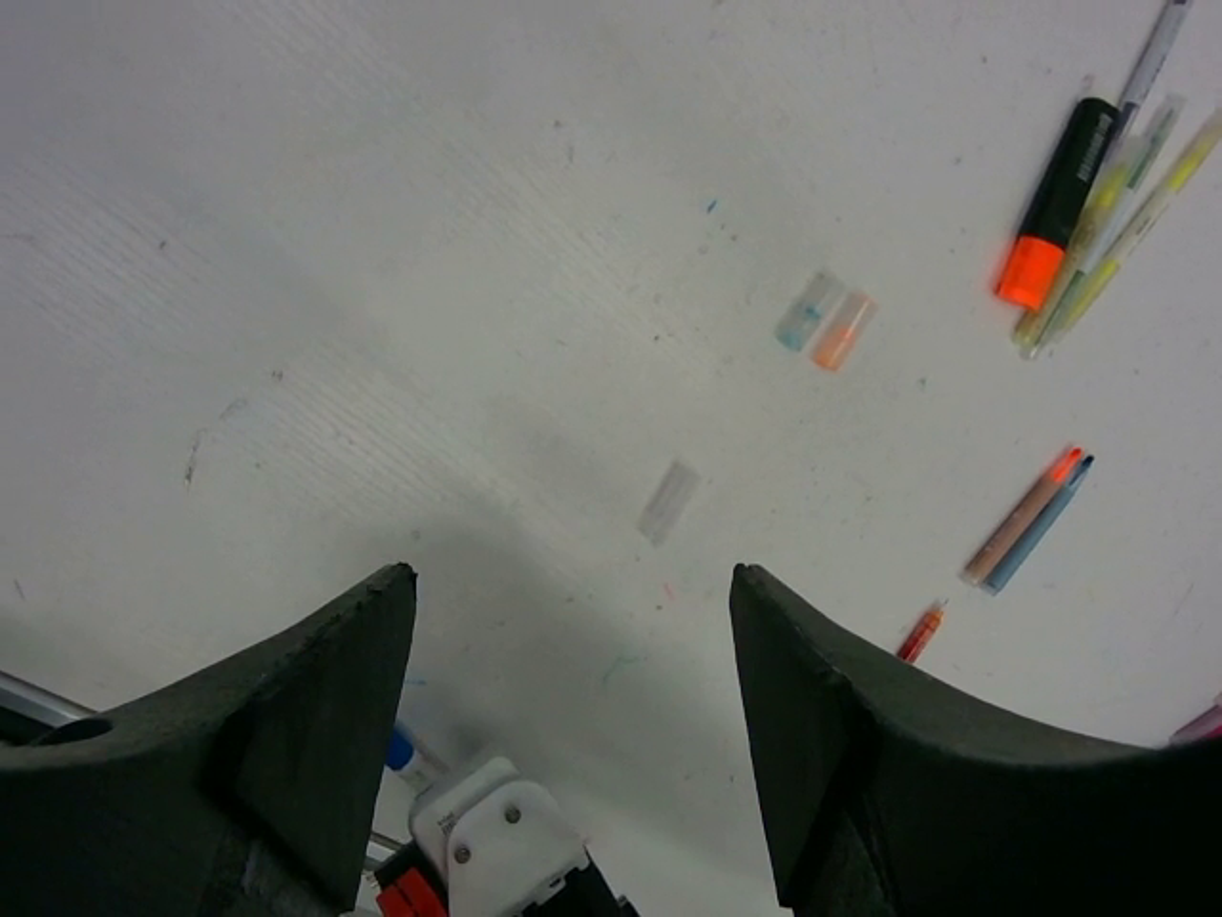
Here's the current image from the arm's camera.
- open gripper how much for the orange cap at column 1028, row 276?
- Approx. 26 mm.
- What depth would a depth sensor at the camera report for the orange cap at column 1028, row 276?
- Approx. 389 mm.
- Estimate the distance that separates the blue pen at column 1041, row 524 and the orange cap at column 1028, row 276.
- Approx. 161 mm.
- Give the depth of the blue pen at column 1041, row 524 relative to the camera.
- Approx. 460 mm.
